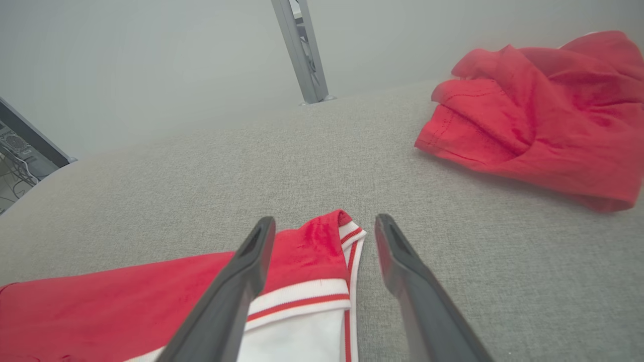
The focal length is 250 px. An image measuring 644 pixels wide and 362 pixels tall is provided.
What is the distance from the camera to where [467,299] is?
0.148 meters

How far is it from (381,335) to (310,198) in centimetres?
12.3

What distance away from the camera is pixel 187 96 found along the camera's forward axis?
69.1 centimetres

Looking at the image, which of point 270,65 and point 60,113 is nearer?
point 270,65

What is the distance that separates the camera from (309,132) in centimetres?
31.9

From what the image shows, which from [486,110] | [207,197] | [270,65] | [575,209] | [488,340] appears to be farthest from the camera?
[270,65]

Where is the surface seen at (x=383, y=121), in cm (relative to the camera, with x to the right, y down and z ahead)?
(7.6, -7.0, 29.8)

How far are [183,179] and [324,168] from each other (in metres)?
0.185

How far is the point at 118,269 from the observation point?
0.752 ft

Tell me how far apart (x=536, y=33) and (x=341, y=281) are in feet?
2.222

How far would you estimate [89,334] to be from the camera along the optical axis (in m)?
0.180

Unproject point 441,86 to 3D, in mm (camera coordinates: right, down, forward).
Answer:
(112, -86, 227)

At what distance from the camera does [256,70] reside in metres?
0.626

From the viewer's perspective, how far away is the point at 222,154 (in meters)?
0.334

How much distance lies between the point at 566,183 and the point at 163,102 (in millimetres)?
856

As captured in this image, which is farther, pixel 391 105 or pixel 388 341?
pixel 391 105

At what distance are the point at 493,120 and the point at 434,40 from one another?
44.2cm

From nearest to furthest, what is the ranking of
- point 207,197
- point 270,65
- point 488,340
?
point 488,340 < point 207,197 < point 270,65

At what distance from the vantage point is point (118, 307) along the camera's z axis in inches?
7.49

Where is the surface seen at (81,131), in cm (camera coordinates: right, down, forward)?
(-80.2, -16.7, 81.5)

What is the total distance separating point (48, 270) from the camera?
0.272 metres

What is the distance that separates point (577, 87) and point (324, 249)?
23.9cm

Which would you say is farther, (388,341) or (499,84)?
(499,84)
